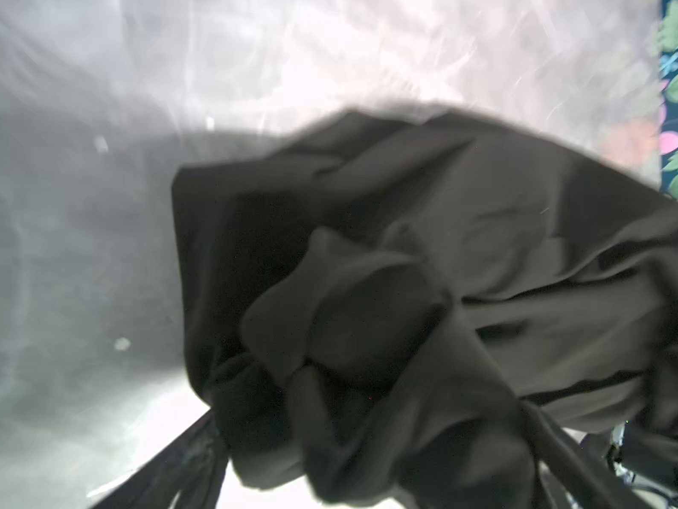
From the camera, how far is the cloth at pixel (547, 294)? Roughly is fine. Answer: The camera sees the cloth at pixel (547, 294) at a depth of 7 inches.
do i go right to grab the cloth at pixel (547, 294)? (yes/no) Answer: yes
